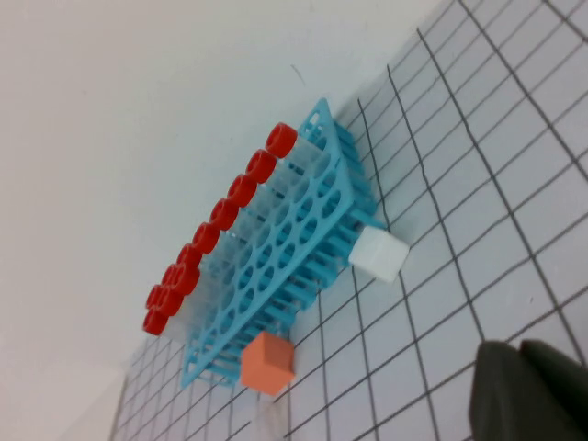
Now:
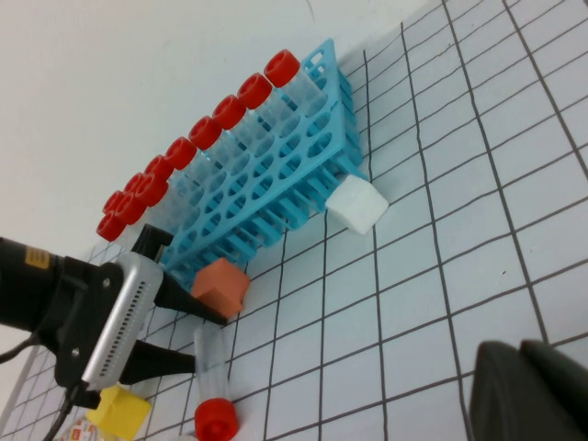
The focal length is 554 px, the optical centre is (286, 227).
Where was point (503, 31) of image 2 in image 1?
[482, 55]
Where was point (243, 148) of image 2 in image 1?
[263, 220]
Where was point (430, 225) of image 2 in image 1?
[452, 262]
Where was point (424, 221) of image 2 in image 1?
[445, 259]
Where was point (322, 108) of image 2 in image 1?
[328, 167]
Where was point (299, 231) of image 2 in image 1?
[332, 289]
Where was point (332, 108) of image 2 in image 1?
[336, 166]
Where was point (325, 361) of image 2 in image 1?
[378, 421]
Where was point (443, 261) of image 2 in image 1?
[471, 297]
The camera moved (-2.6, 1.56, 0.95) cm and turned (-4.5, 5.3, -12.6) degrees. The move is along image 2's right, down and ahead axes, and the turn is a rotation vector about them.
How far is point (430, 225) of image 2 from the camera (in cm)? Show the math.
In image 1: (452, 262)
Lens distortion: small
Without the rotation = (452, 262) rotated by (4.5, -5.3, 12.6) degrees = (391, 247)
Parallax in x = 391 - 430 = -39 px
Pixels from centre = 391 - 286 = 105 px
Depth = (focal length · move right - pixels from centre · move ahead) / parallax = (554 · (-2.6) - 105 · 0.95) / (-39) = (-1440.4 - 99.75) / (-39) = -1540.15 / (-39) = 39.5 cm
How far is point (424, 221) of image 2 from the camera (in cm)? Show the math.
In image 1: (445, 259)
Lens distortion: small
Without the rotation = (445, 259) rotated by (4.5, -5.3, 12.6) degrees = (385, 243)
Parallax in x = 385 - 424 = -39 px
Pixels from centre = 385 - 286 = 99 px
Depth = (focal length · move right - pixels from centre · move ahead) / parallax = (554 · (-2.6) - 99 · 0.95) / (-39) = (-1440.4 - 94.05) / (-39) = -1534.45 / (-39) = 39.3 cm
